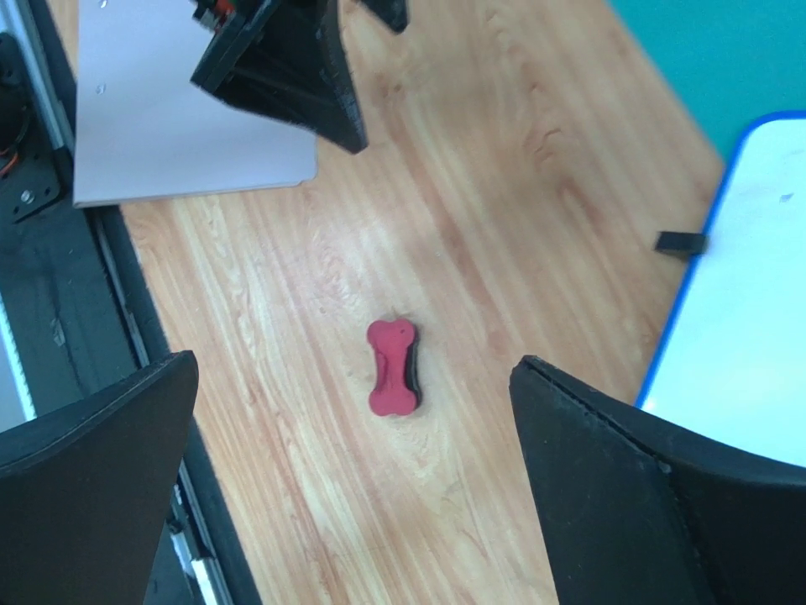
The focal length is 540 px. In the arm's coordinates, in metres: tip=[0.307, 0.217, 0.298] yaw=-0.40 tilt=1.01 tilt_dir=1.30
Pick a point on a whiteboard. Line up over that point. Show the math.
Whiteboard: pixel (771, 379)
Going straight down, the gripper lands at: (434, 362)
Error right in the picture: about 0.209 m
Error up in the picture: about -0.012 m
Picture right, in the arm's axes = (cos(yaw), sin(yaw)) = (cos(-0.40), sin(-0.40)) = (0.921, -0.389)
Picture up, in the arm's axes = (-sin(yaw), cos(yaw)) = (0.389, 0.921)
Move = error right * picture right + error up * picture up = 0.209 * (0.921, -0.389) + (-0.012) * (0.389, 0.921) = (0.188, -0.092) m
Goal = tip + move = (0.307, 0.217) + (0.188, -0.092) = (0.495, 0.125) m
Length of the move = sqrt(0.188^2 + (-0.092)^2) = 0.209 m
Already lined up (within 0.02 m)? 0.209 >= 0.02, so no
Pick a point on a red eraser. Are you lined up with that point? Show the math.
Red eraser: pixel (390, 334)
Going straight down, the gripper lands at: (434, 362)
Error right in the picture: about -0.032 m
Error up in the picture: about 0.021 m
Picture right, in the arm's axes = (cos(yaw), sin(yaw)) = (cos(-0.40), sin(-0.40)) = (0.921, -0.389)
Picture up, in the arm's axes = (-sin(yaw), cos(yaw)) = (0.389, 0.921)
Move = error right * picture right + error up * picture up = -0.032 * (0.921, -0.389) + 0.021 * (0.389, 0.921) = (-0.021, 0.032) m
Goal = tip + move = (0.307, 0.217) + (-0.021, 0.032) = (0.286, 0.249) m
Length of the move = sqrt((-0.021)^2 + 0.032^2) = 0.038 m
Lined up (within 0.02 m)? 0.038 >= 0.02, so no
